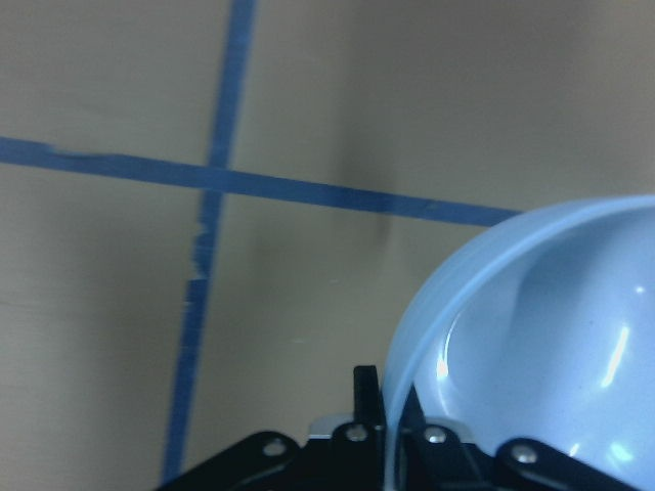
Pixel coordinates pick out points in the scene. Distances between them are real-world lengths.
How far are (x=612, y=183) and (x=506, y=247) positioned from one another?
153 mm

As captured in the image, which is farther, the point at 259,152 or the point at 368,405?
the point at 259,152

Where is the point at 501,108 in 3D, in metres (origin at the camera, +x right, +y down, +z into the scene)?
(0.084, -0.068, 0.233)

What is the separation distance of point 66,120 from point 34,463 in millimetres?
167

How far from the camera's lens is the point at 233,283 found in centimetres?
22.9

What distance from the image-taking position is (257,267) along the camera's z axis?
22.9 cm

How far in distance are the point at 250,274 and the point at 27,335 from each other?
0.10 m

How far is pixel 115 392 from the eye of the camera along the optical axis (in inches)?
9.07

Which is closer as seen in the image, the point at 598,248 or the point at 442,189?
the point at 598,248

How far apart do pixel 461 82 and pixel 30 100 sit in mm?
187

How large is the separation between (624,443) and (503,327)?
65 millimetres

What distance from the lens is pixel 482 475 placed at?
103mm

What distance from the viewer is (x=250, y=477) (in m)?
0.10

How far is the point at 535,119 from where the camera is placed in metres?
0.24

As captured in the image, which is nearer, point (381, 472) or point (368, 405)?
point (381, 472)

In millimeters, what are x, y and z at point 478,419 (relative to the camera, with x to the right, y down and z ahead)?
(58, 67, 185)

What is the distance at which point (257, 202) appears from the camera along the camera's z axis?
220 millimetres

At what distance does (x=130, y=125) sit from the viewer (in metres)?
0.20

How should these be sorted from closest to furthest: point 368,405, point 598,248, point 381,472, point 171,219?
1. point 381,472
2. point 368,405
3. point 598,248
4. point 171,219

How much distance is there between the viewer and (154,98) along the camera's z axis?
199 mm

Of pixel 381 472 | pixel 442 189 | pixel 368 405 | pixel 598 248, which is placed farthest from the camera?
pixel 442 189

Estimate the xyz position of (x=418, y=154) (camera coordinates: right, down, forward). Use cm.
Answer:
(4.3, -4.5, 23.1)

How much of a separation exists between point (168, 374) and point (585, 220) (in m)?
0.20
